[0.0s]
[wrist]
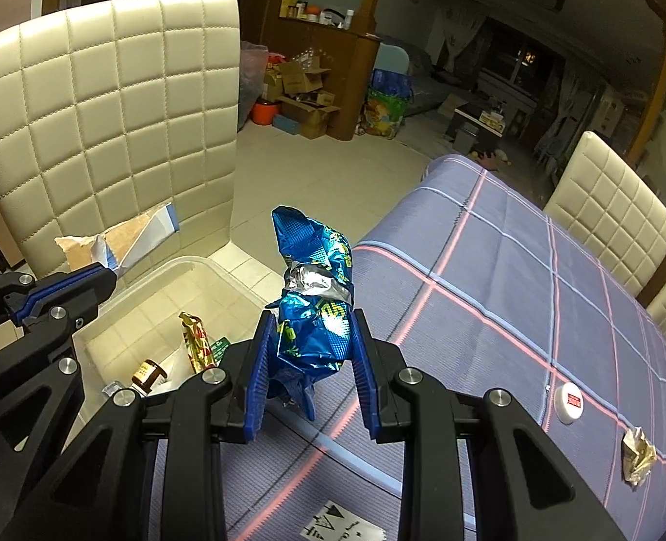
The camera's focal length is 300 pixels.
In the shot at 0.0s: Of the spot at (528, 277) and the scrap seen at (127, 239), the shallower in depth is the scrap seen at (127, 239).
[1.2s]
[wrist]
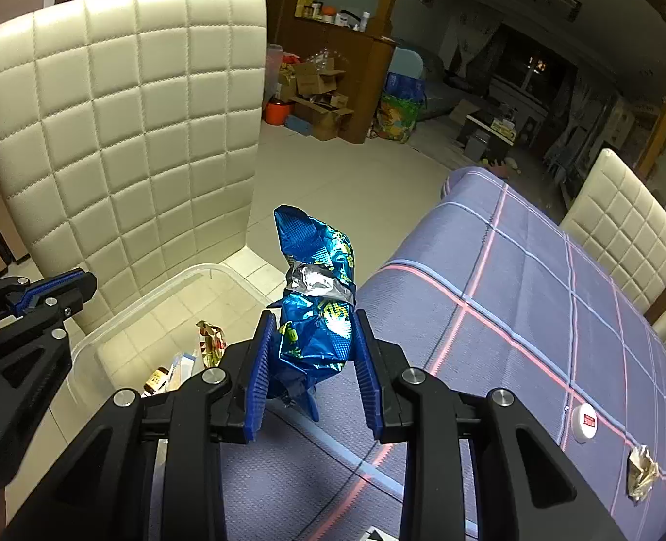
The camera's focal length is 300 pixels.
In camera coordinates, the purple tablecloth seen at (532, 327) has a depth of 0.255 m.
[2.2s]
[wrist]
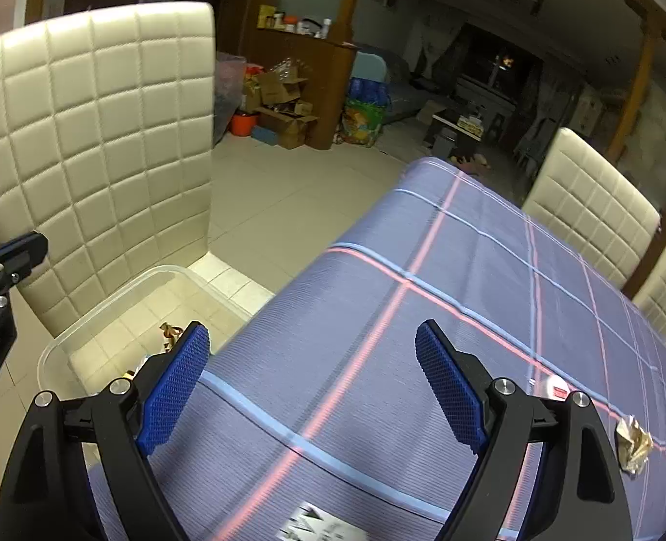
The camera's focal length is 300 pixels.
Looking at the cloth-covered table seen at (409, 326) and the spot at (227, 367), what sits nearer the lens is the spot at (227, 367).
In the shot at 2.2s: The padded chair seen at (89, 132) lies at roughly 0.248 m from the camera.
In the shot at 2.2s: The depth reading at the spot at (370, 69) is 2.198 m.
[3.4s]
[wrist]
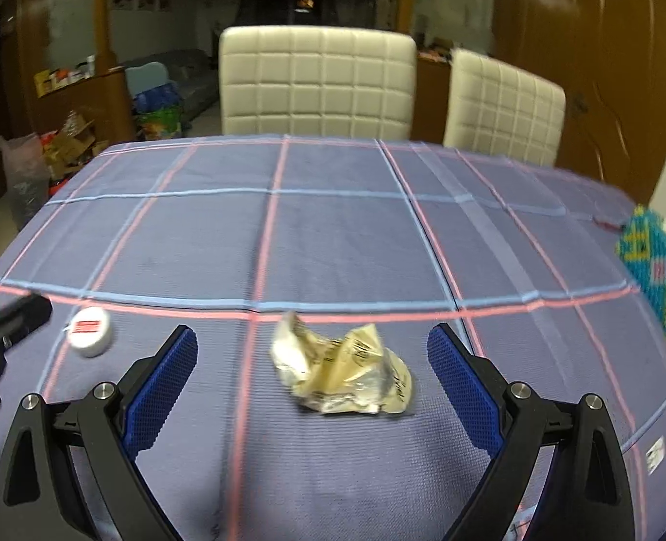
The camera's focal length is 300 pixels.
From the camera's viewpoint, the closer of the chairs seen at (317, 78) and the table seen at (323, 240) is the table.
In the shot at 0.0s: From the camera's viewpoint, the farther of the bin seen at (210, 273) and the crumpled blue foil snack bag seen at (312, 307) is the bin.
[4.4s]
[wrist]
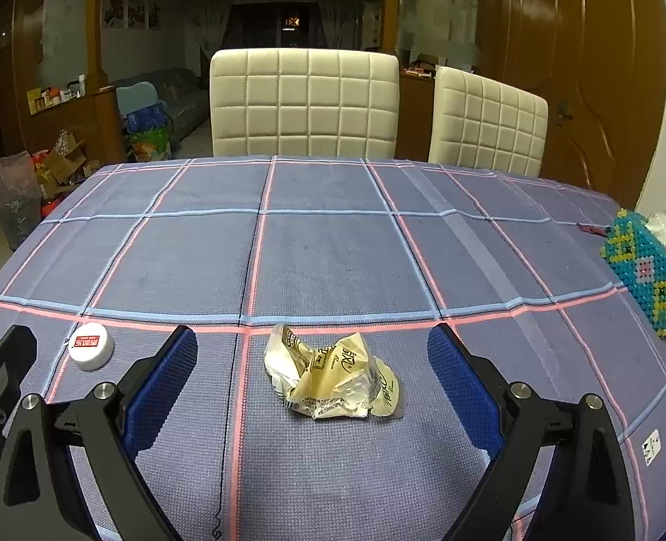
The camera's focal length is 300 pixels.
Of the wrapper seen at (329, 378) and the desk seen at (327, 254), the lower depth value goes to the wrapper.
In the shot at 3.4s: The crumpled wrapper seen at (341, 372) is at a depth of 0.155 m.
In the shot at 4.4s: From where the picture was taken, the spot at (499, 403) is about 0.067 m away.
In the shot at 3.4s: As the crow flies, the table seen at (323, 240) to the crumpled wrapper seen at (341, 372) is 0.143 m.
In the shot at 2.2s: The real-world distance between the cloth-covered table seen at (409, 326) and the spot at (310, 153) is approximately 2.152 m.
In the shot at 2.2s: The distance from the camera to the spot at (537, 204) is 0.544 m.
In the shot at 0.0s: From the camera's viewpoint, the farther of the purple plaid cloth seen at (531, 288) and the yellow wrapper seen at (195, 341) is the yellow wrapper.
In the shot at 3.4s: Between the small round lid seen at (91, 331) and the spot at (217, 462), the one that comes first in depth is the spot at (217, 462).
